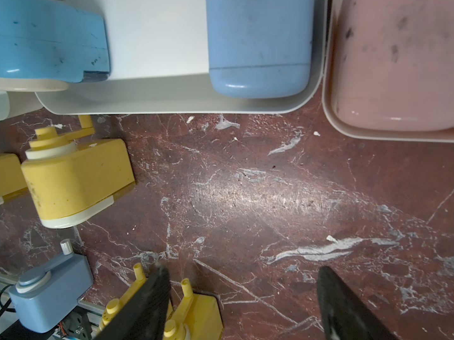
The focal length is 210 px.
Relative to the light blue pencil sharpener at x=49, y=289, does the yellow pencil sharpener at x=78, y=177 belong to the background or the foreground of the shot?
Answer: the foreground
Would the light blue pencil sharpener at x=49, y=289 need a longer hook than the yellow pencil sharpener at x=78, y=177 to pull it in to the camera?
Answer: yes
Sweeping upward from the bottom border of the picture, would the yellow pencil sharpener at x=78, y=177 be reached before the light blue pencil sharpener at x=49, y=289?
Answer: no
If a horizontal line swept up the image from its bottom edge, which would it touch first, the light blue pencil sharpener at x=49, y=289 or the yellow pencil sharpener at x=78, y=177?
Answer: the light blue pencil sharpener
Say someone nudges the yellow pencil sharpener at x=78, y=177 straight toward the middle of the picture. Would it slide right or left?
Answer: right
